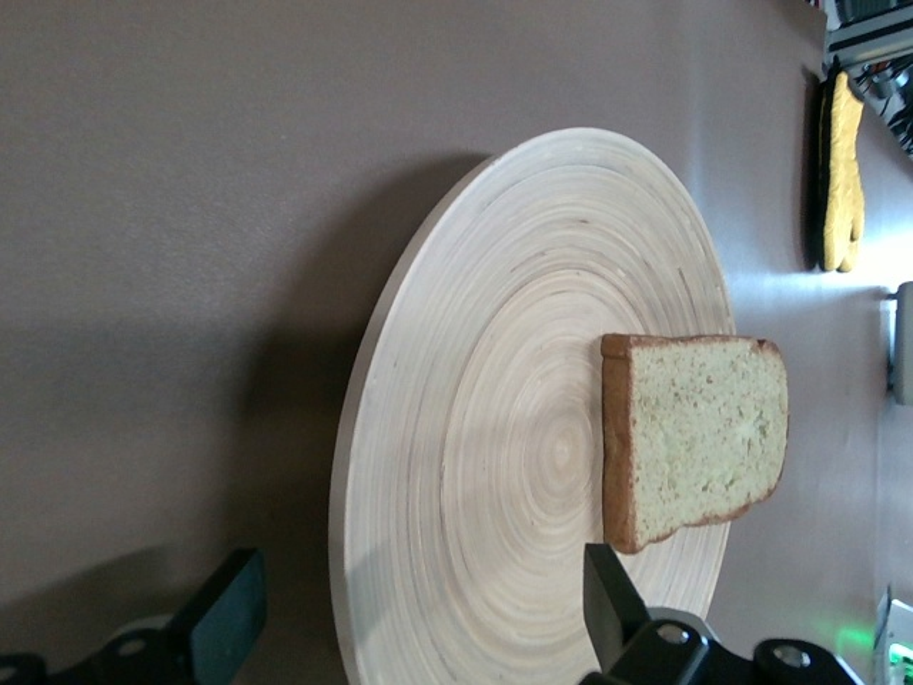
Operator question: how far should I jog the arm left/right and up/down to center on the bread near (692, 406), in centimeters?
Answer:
Needs 14 centimeters right and 2 centimeters up to point at the bread near (692, 406).
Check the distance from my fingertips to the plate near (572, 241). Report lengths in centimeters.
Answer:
I'd put it at 16 centimeters.
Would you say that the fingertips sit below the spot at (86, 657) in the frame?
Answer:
No.
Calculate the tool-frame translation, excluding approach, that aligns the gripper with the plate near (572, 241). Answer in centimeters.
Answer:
To line the gripper up with the plate near (572, 241) in its own frame, it should move 6 centimeters right and 10 centimeters up.
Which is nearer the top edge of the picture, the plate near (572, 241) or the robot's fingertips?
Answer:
The plate near (572, 241) is nearer the top of the picture than the robot's fingertips.
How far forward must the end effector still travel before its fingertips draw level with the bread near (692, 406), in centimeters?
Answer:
Approx. 15 centimeters.
